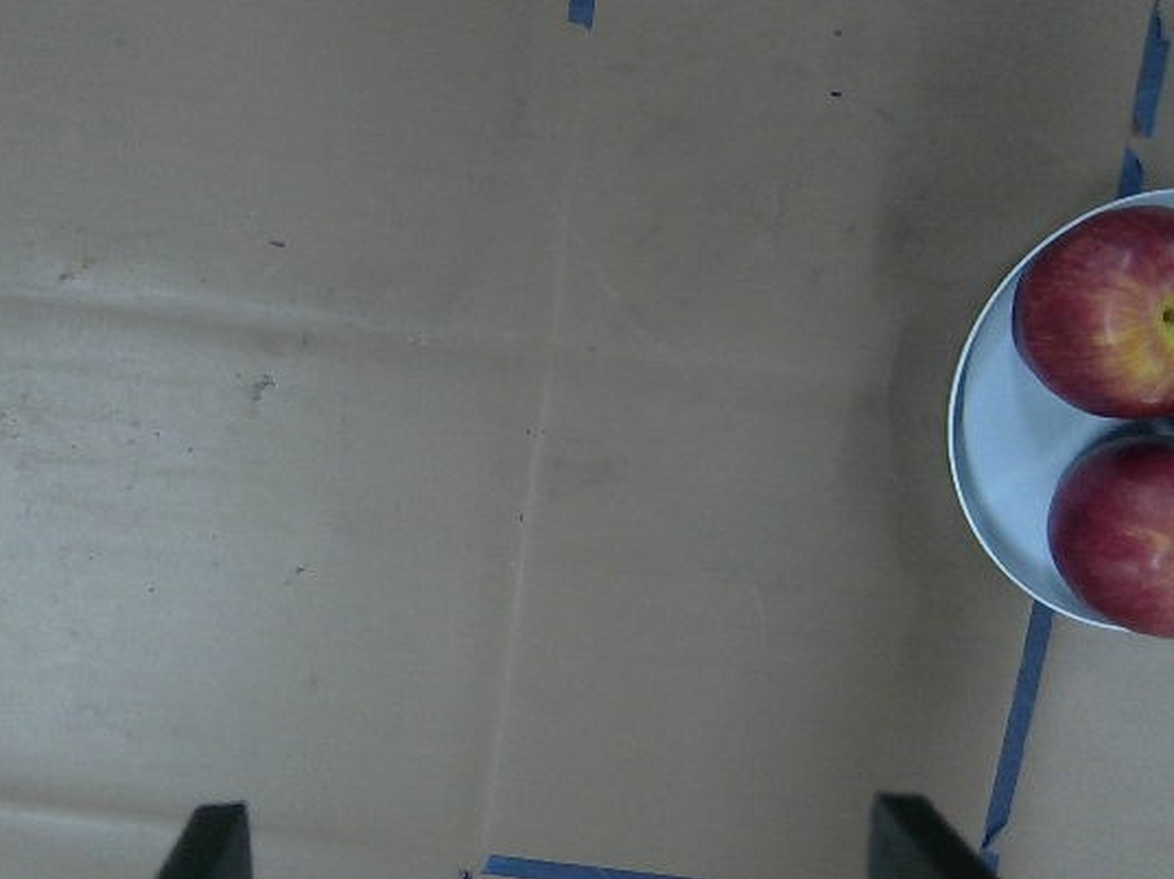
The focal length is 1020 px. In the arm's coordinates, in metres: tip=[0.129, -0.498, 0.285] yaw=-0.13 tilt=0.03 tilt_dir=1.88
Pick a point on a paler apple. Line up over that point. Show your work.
Paler apple: at (1094, 302)
Where the gripper would land: (517, 534)
Error right in the picture ≈ 0.204 m
Error up in the picture ≈ 0.090 m
Picture right, in the arm's axes = (cos(yaw), sin(yaw)) = (cos(-0.13), sin(-0.13)) = (0.992, -0.130)
Picture up, in the arm's axes = (-sin(yaw), cos(yaw)) = (0.130, 0.992)
Move = error right · picture right + error up · picture up = 0.204 · (0.992, -0.130) + 0.090 · (0.130, 0.992) = (0.214, 0.063) m
Goal = tip + move = (0.129, -0.498) + (0.214, 0.063) = (0.343, -0.435) m
Distance to move = √(0.214² + 0.063²) = 0.223 m
Lined up before moving (within 0.02 m)? 0.223 ≥ 0.02, so no
